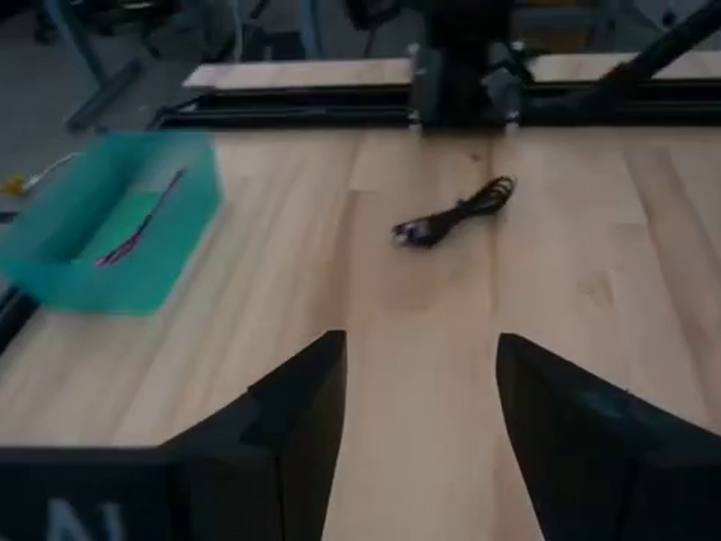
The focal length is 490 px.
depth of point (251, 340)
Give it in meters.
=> Approximately 0.382 m.
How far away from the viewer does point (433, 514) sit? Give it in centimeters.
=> That's 27.6 cm.
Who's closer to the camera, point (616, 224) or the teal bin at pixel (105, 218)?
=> Pretty sure it's point (616, 224).
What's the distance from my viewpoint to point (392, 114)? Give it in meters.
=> The camera is 0.565 m from point (392, 114).
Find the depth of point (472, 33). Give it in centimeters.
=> 49.9 cm from the camera.
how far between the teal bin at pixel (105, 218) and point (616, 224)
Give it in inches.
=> Estimated: 19.3 in.
